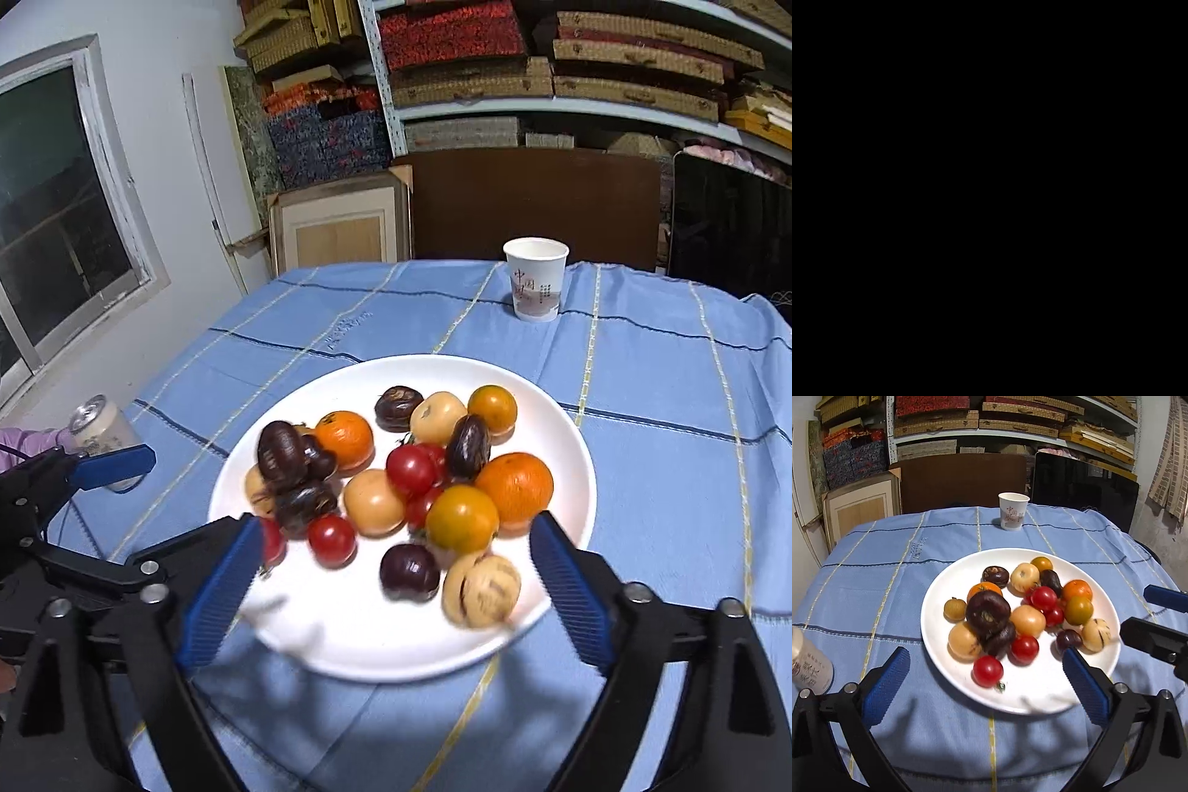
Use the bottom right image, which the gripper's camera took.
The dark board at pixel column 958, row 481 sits 103 centimetres from the camera.
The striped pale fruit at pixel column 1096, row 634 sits 19 centimetres from the camera.
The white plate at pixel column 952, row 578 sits 26 centimetres from the camera.
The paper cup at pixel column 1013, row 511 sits 40 centimetres from the camera.
